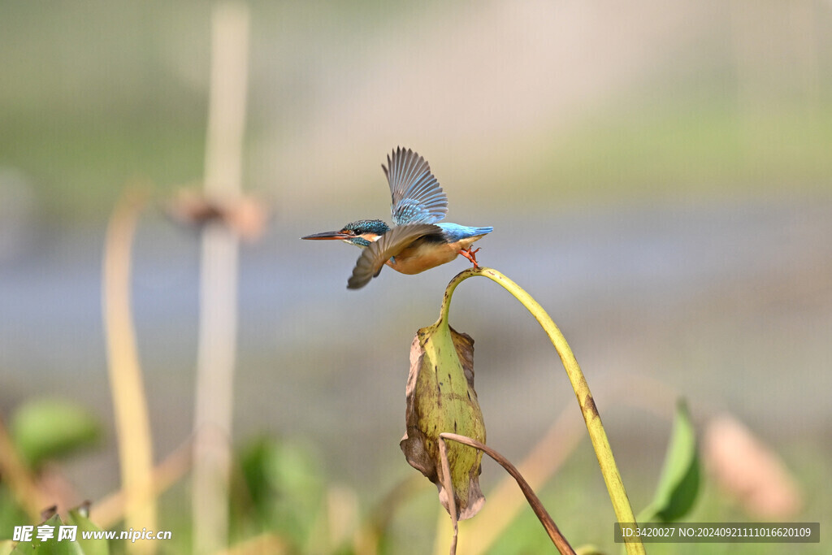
Tell me how long the drooping dried leaf seen at 444,414 is, end to end. Roughly is fine. 0.16 m.
between the drooping dried leaf seen at 444,414 and the yellow-green leaf seen at 677,474 which is further from camera The yellow-green leaf.
For a two-finger grasp, how wide is the drooping dried leaf seen at 444,414? Roughly is fine. 0.06 m.
